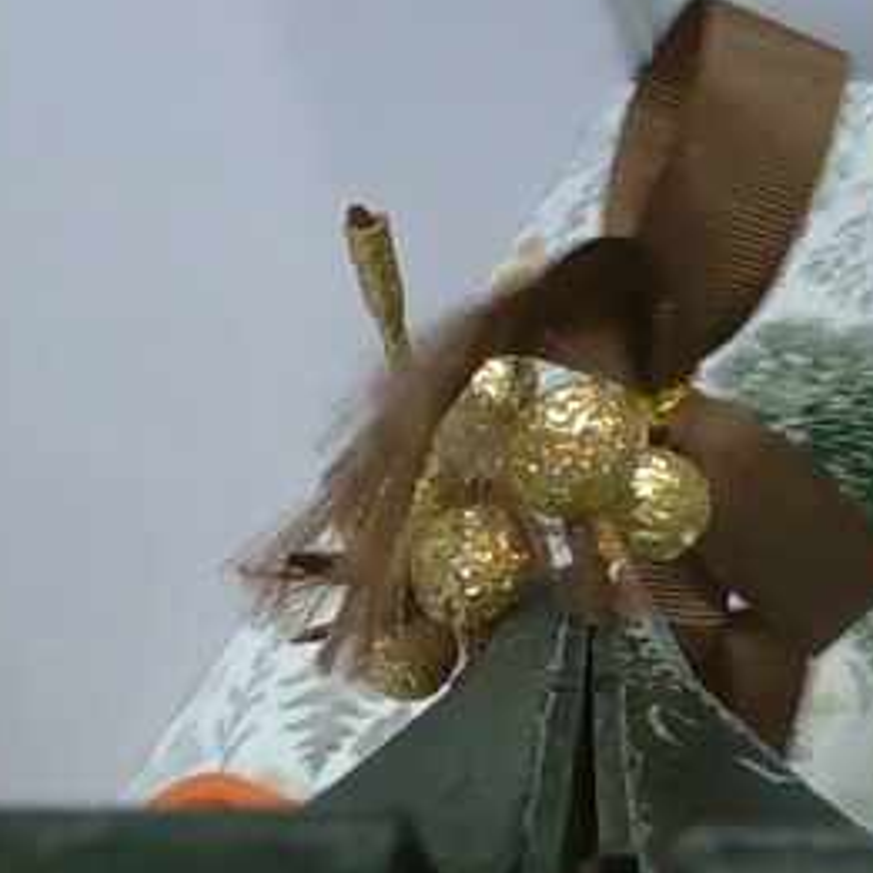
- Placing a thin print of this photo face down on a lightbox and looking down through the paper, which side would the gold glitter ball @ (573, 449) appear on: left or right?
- left
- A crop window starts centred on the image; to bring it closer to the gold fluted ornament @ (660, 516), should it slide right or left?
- right
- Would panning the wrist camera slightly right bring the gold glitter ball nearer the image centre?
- yes
